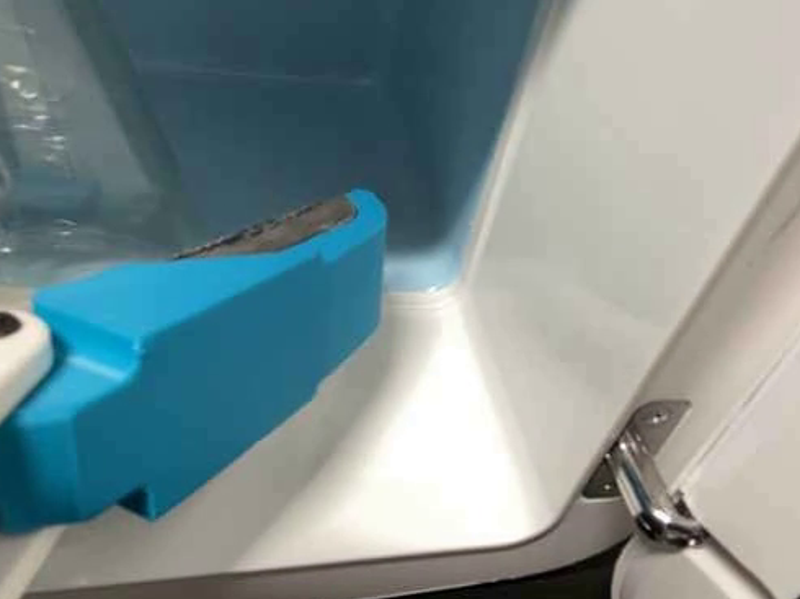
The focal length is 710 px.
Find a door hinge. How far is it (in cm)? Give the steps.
Pixel: (629, 475)
Opposite edges: (632, 414), (648, 537)
Span in the image = √((648 − 632)² + (537 − 414)²) = 124 px
Actual span ≈ 2.5 cm
Depth = focal length × actual span / span in the image = 710 × 2.5 / 124 = 14.3 cm
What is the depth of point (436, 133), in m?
0.235
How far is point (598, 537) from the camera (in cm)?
17.2
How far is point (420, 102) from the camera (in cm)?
25.1
